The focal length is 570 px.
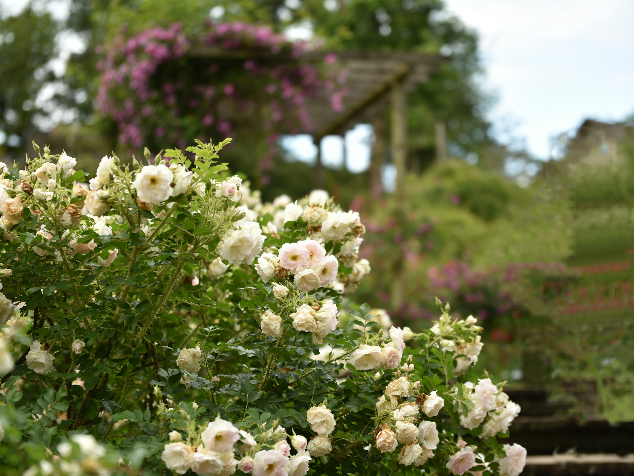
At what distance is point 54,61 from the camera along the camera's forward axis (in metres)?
16.2

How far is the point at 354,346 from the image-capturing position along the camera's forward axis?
54.4 inches

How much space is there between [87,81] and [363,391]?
7990 millimetres

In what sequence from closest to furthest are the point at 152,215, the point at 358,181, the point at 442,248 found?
1. the point at 152,215
2. the point at 442,248
3. the point at 358,181

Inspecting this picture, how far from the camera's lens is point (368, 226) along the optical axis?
718cm

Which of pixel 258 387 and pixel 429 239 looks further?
pixel 429 239

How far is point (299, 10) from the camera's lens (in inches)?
299

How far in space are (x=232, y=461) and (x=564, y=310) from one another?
2.68 meters

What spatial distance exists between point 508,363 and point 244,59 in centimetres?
436

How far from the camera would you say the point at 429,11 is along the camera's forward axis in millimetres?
19032

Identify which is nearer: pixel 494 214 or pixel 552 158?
pixel 552 158

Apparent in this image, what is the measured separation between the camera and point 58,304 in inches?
53.0

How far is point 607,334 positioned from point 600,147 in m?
1.32

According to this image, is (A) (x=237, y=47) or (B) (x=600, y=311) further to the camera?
(A) (x=237, y=47)

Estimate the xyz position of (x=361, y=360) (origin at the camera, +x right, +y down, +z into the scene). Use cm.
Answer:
(10, 29, 133)

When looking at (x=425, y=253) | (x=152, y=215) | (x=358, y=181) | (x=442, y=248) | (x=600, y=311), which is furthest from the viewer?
(x=358, y=181)

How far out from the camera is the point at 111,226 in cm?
140

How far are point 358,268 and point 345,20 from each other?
16781 mm

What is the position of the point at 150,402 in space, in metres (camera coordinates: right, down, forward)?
(-0.49, 0.48, 1.65)

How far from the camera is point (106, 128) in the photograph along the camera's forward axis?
22.1 ft

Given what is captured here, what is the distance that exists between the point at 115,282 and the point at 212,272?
13.5 inches

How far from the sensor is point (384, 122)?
44.6ft

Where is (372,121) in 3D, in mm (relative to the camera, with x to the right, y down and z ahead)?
(867, -1822, 8937)
